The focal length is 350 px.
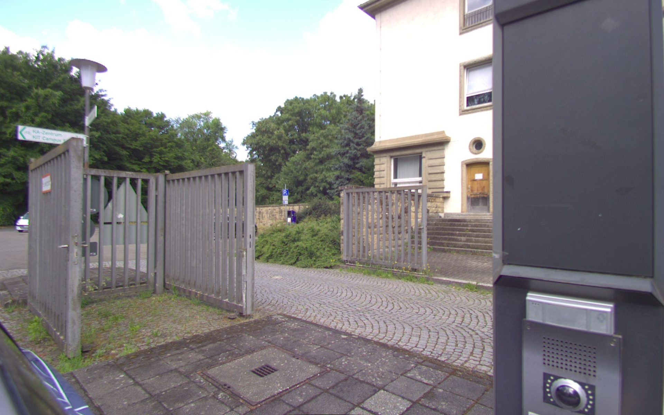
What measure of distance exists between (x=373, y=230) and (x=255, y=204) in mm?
7043

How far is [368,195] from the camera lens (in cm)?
995

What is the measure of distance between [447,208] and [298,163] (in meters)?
27.9

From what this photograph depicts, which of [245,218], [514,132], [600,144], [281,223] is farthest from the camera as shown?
[281,223]

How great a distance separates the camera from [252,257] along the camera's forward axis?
12.7 meters

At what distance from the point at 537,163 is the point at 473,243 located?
4.40 metres

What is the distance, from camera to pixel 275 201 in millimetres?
41796

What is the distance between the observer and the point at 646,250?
349 inches

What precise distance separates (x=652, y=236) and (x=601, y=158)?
11.9 ft

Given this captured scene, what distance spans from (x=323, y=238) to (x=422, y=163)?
749 centimetres

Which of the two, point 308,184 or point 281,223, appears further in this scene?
point 308,184

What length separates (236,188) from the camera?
495 centimetres

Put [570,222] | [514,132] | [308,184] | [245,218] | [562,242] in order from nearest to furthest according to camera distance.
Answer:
[245,218] < [562,242] < [570,222] < [514,132] < [308,184]

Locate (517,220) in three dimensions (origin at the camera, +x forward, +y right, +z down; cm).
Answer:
(1192, 658, 47)

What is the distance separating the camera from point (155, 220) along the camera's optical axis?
21.0 ft

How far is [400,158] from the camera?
1779cm

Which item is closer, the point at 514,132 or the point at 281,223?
the point at 514,132

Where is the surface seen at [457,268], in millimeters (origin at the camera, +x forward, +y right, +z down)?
(9323, 3535, 1626)

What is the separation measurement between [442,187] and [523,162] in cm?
336

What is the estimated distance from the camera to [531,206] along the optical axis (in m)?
13.2

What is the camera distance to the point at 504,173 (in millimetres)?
13927

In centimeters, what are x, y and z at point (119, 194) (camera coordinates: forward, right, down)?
(603, -362, -20)

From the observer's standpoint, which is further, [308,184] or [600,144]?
[308,184]
